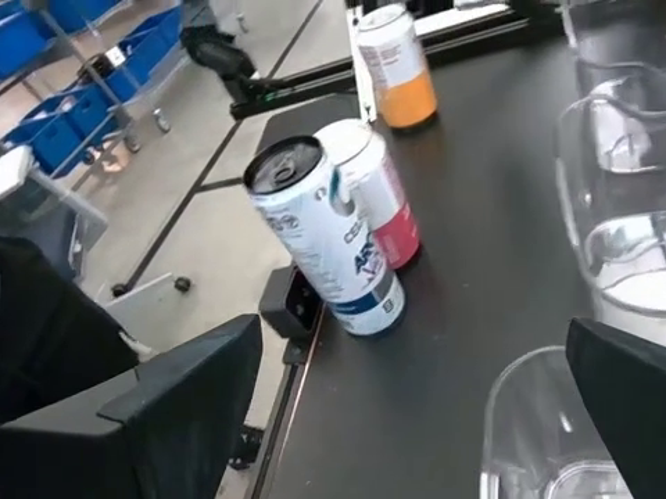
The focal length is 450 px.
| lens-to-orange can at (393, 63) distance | 47.8 centimetres. |
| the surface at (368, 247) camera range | 30.7 centimetres. |
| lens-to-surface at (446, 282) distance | 35.9 centimetres. |
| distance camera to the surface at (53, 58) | 338.9 centimetres. |
